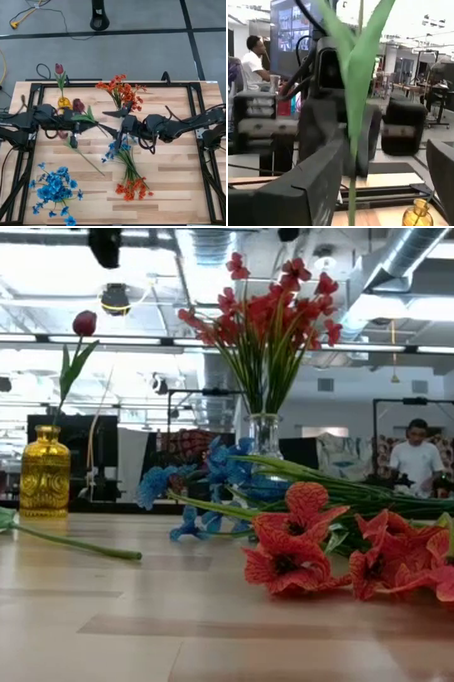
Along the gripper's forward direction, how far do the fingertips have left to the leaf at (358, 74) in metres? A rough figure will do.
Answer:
0.03 meters
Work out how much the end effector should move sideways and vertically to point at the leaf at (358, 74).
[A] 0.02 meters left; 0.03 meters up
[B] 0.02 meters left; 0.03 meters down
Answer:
[A]
